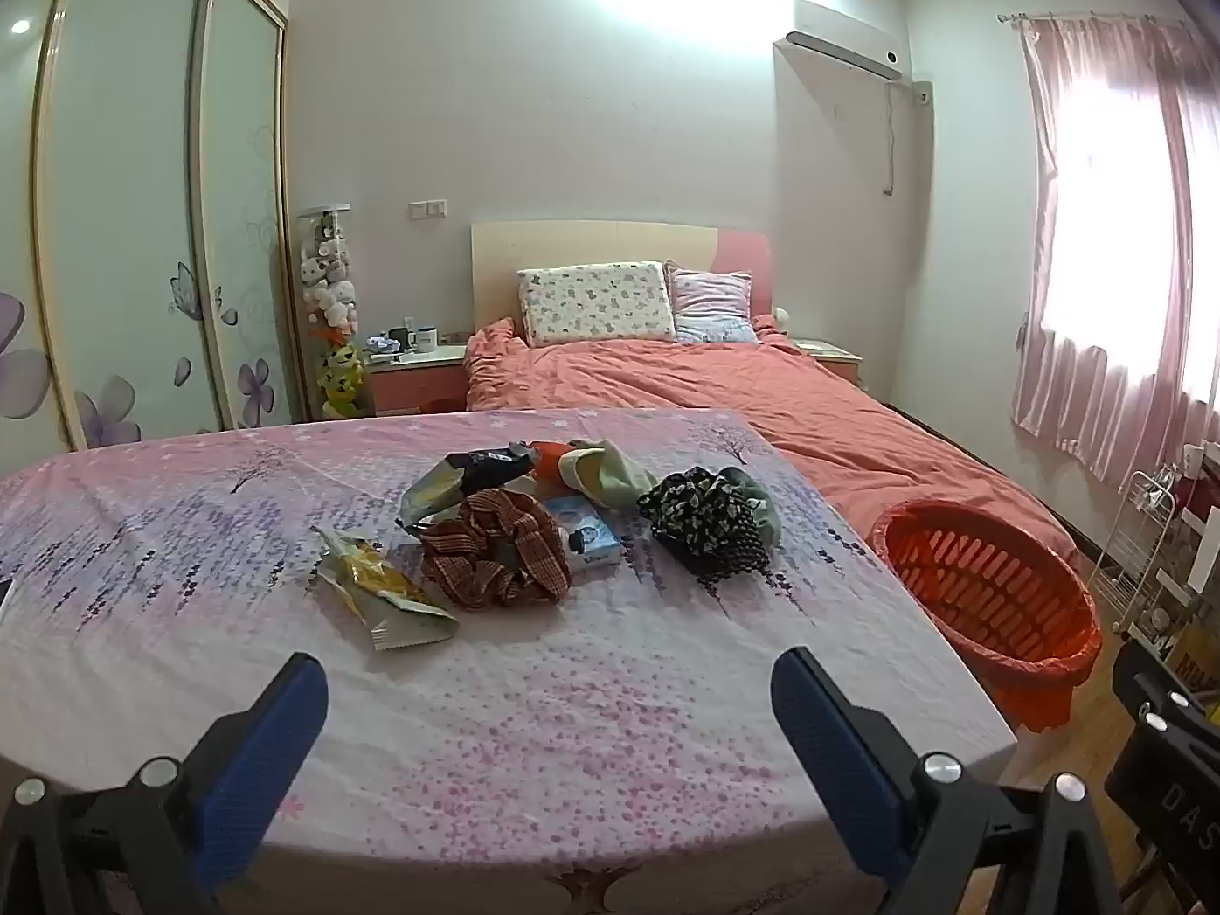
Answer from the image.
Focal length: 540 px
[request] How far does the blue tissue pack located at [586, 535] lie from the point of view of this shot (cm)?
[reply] approx. 38.1 cm
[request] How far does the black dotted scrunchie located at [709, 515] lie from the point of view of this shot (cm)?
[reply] approx. 36.5 cm
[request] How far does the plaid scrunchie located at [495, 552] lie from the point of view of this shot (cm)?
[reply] approx. 33.6 cm
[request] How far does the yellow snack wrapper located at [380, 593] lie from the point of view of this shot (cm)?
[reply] approx. 31.6 cm
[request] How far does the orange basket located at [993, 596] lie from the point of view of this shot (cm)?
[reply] approx. 45.3 cm
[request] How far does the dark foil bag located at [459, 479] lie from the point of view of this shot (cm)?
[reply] approx. 36.8 cm
